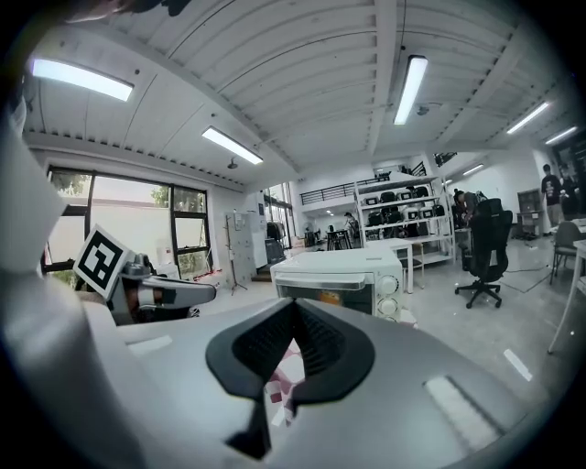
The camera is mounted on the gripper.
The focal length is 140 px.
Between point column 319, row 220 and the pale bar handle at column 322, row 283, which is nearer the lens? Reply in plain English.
Of the pale bar handle at column 322, row 283 and point column 319, row 220, nearest the camera position is the pale bar handle at column 322, row 283.
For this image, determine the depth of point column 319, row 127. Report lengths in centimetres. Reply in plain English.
The distance from the camera to point column 319, row 127 is 209.7 centimetres.
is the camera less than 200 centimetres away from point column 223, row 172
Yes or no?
no
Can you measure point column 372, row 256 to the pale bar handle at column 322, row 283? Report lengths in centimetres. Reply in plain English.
The distance of point column 372, row 256 from the pale bar handle at column 322, row 283 is about 19.0 centimetres.
